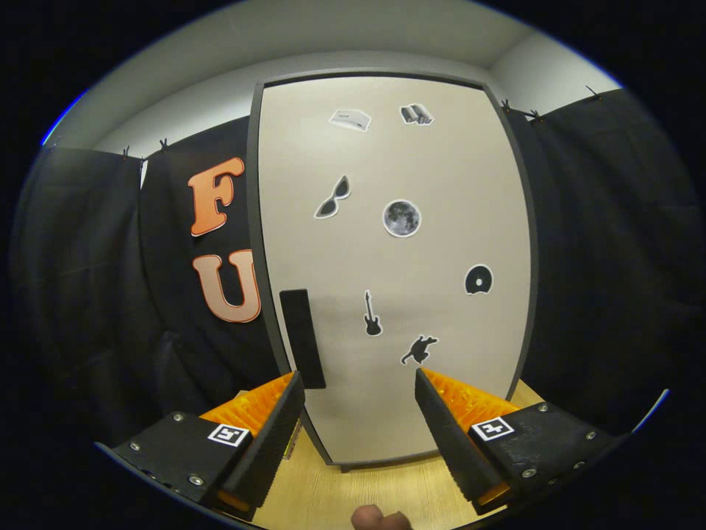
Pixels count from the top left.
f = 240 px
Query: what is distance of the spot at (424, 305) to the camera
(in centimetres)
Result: ~29.1 cm
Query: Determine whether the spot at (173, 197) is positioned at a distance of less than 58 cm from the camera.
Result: no
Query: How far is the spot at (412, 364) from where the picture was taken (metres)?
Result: ~0.298 m
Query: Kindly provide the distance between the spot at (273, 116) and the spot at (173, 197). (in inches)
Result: ~32.1 in
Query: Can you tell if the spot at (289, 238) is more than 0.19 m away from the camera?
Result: yes
